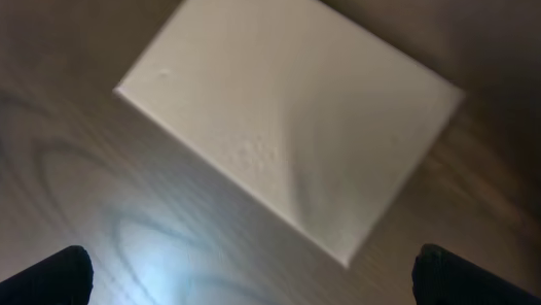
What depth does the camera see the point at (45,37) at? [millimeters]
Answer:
In this image, the depth of the point at (45,37) is roughly 355 millimeters.
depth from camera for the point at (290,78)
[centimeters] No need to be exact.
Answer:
The estimated depth of the point at (290,78) from the camera is 22 centimeters.
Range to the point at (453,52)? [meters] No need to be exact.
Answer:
From the viewpoint of this photo, the point at (453,52) is 0.33 meters away.
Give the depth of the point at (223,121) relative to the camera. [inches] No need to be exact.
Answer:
Measured from the camera, the point at (223,121) is 9 inches away.
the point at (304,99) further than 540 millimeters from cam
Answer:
No
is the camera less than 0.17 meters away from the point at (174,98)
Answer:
No
